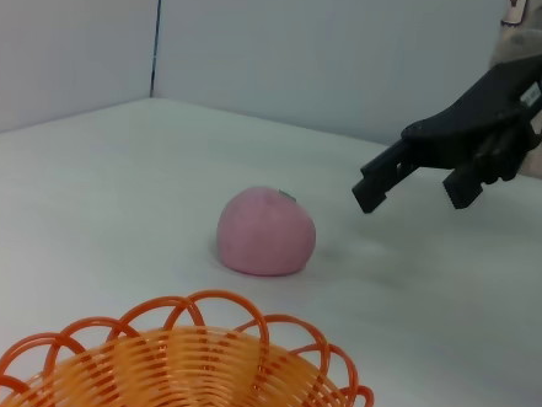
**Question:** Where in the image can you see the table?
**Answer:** x=38, y=215

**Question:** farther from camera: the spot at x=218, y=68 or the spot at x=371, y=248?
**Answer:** The spot at x=218, y=68 is farther.

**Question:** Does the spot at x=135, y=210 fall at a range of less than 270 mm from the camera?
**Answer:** Nope.

